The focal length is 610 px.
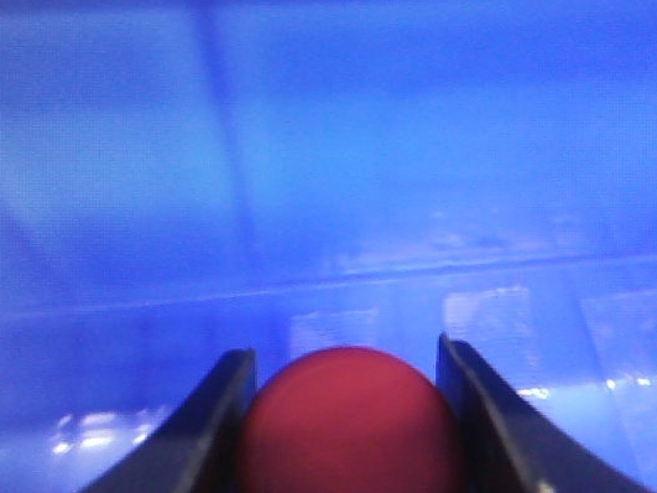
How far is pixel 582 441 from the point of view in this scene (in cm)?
20.3

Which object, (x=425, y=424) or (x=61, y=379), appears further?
(x=61, y=379)

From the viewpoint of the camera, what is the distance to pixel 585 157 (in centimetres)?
17.4

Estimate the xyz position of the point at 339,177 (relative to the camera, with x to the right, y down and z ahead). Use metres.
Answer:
(0.003, -0.019, 0.172)

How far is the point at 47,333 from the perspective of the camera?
220 millimetres

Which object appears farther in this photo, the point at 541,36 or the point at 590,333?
the point at 590,333

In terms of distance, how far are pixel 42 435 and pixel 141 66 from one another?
0.132 m

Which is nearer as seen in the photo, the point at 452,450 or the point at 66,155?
the point at 452,450

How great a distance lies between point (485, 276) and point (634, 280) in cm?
5.6

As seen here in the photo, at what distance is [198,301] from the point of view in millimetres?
225

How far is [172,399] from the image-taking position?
0.209 metres

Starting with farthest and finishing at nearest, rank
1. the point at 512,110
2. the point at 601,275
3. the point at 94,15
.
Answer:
the point at 601,275
the point at 512,110
the point at 94,15

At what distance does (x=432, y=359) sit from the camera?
21.7cm

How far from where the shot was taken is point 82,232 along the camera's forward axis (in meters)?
0.184

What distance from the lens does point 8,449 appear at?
200 mm

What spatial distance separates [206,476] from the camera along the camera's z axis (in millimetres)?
79

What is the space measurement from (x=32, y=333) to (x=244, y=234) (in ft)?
0.293

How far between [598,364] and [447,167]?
0.321 ft

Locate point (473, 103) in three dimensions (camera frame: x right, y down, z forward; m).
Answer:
(0.036, -0.036, 0.152)

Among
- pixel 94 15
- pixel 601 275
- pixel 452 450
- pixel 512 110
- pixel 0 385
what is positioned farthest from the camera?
pixel 601 275

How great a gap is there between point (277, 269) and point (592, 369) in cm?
11.5

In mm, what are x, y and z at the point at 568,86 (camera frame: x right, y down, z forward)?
(59, -40, 150)

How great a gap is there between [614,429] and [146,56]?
183mm
